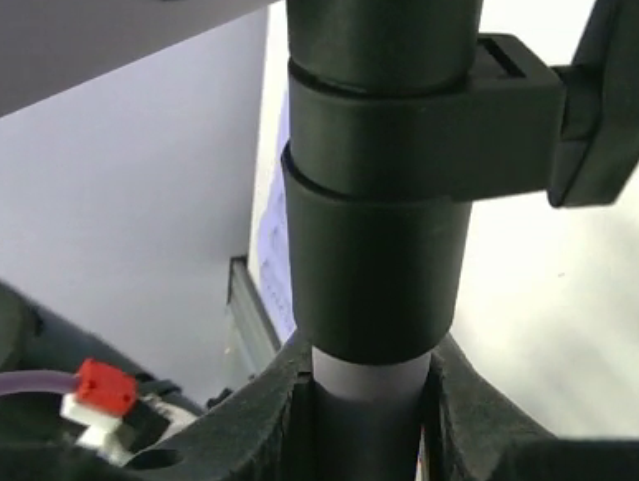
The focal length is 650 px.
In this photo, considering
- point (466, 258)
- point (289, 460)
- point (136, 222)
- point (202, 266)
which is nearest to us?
point (289, 460)

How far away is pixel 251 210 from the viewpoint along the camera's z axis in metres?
0.790

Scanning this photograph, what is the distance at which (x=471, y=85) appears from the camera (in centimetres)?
6.7

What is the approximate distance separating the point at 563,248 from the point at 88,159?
54.4 centimetres

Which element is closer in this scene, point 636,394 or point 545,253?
point 636,394

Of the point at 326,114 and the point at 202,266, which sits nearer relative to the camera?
the point at 326,114

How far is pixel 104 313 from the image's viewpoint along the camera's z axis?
0.806m

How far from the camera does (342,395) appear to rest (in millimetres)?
93

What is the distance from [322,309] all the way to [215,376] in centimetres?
88.2

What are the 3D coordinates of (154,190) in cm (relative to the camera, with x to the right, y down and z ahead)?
(-17.6, -5.3, 73.1)

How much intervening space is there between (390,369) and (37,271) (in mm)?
726

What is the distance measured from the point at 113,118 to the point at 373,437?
0.626 metres

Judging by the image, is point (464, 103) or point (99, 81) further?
point (99, 81)

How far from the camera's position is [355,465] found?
104 millimetres

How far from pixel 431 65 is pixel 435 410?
5.5cm

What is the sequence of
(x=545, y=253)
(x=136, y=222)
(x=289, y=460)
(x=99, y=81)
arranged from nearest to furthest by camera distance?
(x=289, y=460) → (x=545, y=253) → (x=99, y=81) → (x=136, y=222)

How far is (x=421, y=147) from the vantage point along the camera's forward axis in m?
0.071

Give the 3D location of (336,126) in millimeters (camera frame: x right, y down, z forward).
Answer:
(2, -13, 72)

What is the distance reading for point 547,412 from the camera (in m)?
0.284

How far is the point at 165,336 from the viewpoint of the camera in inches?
33.84

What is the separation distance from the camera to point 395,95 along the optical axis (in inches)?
2.69

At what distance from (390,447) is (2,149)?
0.643 metres

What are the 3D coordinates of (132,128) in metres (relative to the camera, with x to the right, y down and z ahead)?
(-0.186, -0.113, 0.682)
